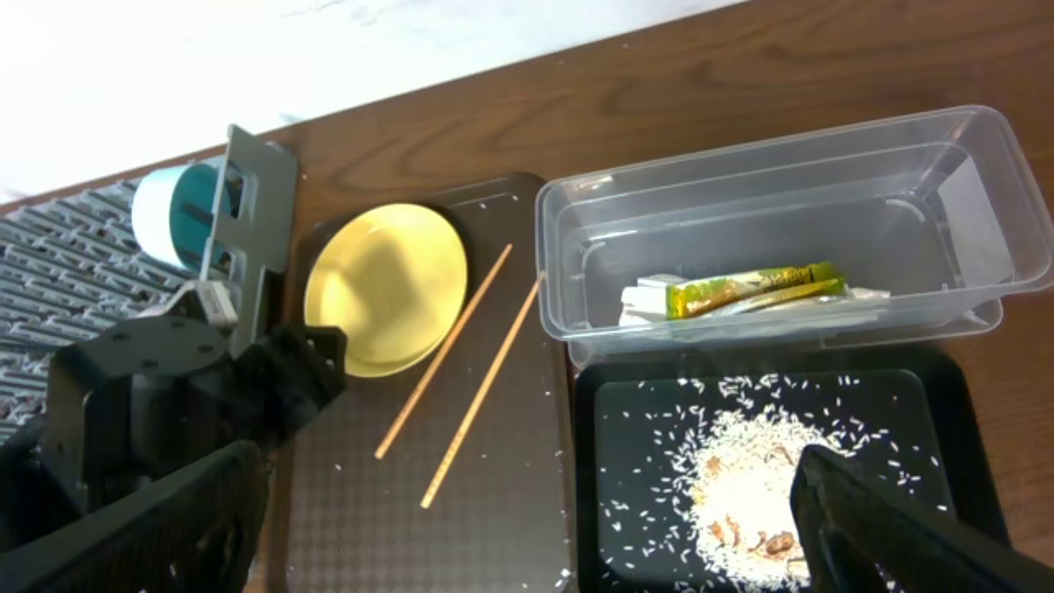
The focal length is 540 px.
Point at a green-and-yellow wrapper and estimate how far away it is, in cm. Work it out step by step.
Location: (704, 295)
Edges: (668, 303), (836, 270)
Span in the image = √((836 − 668)² + (303 − 270)²) = 171 px
Actual span ≈ 12.8 cm
Distance = focal length × actual span / span in the image = 540 × 12.8 / 171 = 40.4 cm
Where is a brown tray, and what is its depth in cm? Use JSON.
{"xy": [356, 541], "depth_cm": 48.3}
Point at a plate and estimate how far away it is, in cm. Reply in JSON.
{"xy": [389, 272], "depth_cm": 56.9}
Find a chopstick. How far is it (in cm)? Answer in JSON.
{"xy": [481, 290], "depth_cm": 52.8}
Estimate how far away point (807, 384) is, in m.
0.413
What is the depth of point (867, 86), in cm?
48.3
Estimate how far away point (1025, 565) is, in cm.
5.8
